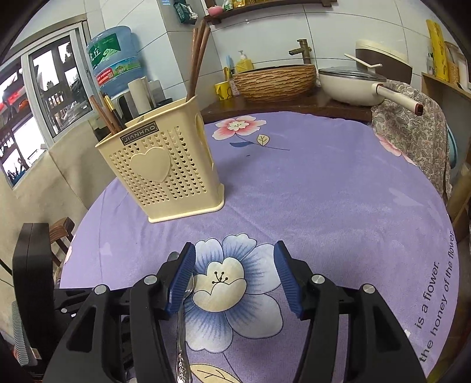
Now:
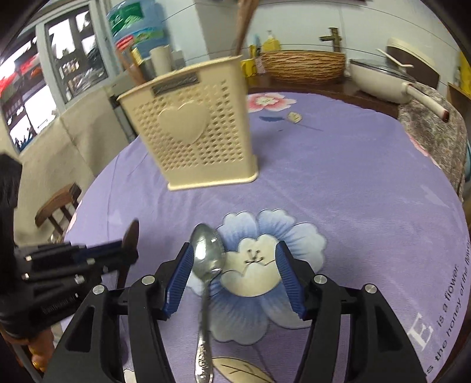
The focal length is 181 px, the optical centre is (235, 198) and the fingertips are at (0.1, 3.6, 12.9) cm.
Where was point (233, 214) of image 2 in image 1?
[203, 241]
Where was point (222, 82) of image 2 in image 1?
[177, 128]
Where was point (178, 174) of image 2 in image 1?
[155, 209]
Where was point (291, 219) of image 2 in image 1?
[252, 242]
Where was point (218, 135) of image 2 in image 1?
[182, 173]
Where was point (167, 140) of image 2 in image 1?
[141, 181]
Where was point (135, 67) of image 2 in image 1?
[108, 112]
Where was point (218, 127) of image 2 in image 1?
[180, 166]
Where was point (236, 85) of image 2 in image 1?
[189, 129]
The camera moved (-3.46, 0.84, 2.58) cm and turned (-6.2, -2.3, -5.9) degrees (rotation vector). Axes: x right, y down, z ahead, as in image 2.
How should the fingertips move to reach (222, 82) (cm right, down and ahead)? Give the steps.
In image 1: (177, 128)
Lens distortion: too large to triangulate
Depth by eye ≈ 14.4 cm
Right of the camera ≈ -1.2 cm
Down from the camera ≈ -10.8 cm
From the fingertips = (right, down, depth) − fingertips = (-1.2, -10.8, 14.4) − (0.1, 3.6, 12.9) = (-1.3, -14.4, 1.5) cm
Would the fingertips close on that exact spot? no
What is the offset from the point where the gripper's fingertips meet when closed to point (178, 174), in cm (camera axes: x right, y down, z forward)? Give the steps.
In image 1: (155, 209)
Lens distortion: too large to triangulate
Depth by eye ≈ 23.9 cm
Right of the camera ≈ -7.7 cm
Down from the camera ≈ -3.2 cm
From the fingertips = (right, down, depth) − fingertips = (-7.7, -3.2, 23.9) − (0.1, 3.6, 12.9) = (-7.8, -6.8, 11.0) cm
Would the fingertips close on that exact spot? no
